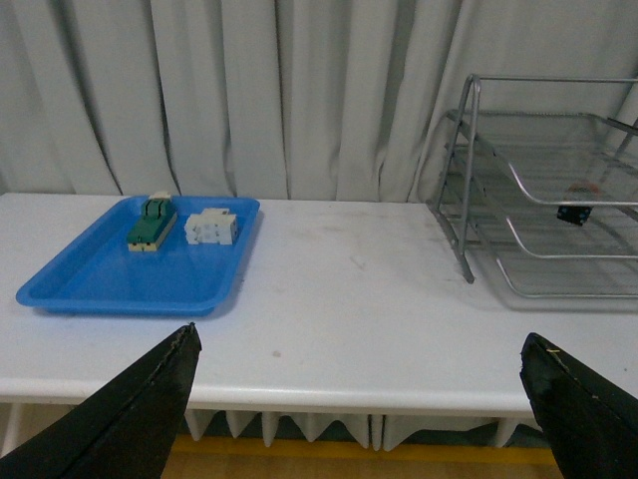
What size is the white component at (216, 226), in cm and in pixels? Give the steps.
Actual size ≈ 8.2 cm
Endpoints: (184, 226), (236, 226)
Size in pixels = 236 - 184 = 52 px
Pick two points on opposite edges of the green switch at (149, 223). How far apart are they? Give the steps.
Actual size ≈ 5.7 cm
Endpoints: (138, 217), (167, 233)
Size in pixels = sqrt((167 - 138)^2 + (233 - 217)^2) = 33 px
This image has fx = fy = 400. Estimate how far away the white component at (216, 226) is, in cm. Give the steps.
Distance from the camera = focal length * actual size / size in pixels = 400 * 8.2 / 52 = 63.1 cm
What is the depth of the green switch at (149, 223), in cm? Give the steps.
Distance from the camera = focal length * actual size / size in pixels = 400 * 5.7 / 33 = 69.1 cm
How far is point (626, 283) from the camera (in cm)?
58.3
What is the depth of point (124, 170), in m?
0.77
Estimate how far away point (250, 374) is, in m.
0.42
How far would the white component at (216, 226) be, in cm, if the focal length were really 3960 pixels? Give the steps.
Distance from the camera = focal length * actual size / size in pixels = 3960 * 8.2 / 52 = 624.5 cm
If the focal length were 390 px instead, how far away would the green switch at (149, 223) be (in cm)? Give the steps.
Distance from the camera = focal length * actual size / size in pixels = 390 * 5.7 / 33 = 67.4 cm
